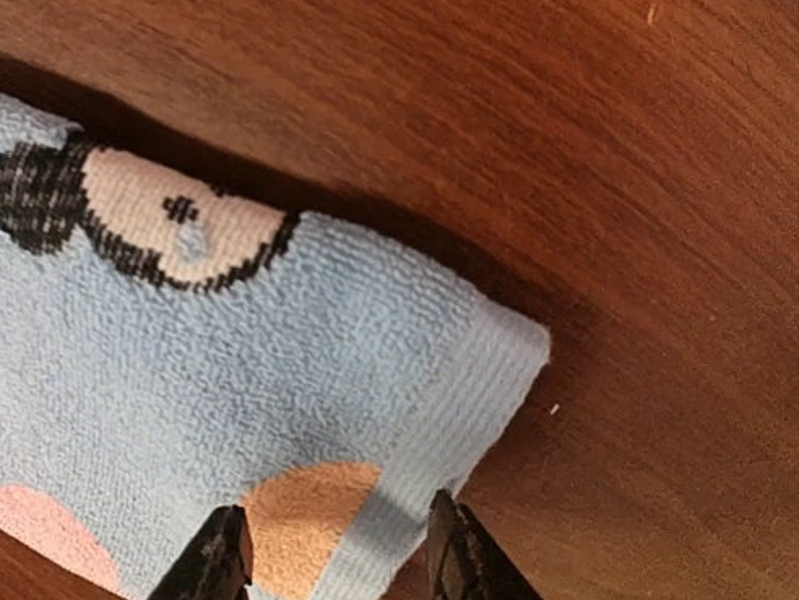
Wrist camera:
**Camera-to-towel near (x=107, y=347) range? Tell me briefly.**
Measured from the camera, the towel is 10 centimetres away.

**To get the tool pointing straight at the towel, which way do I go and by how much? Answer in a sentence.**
Relative to where the gripper currently aims, the towel lies 4 centimetres left and 3 centimetres up.

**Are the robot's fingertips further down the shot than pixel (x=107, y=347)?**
Yes.

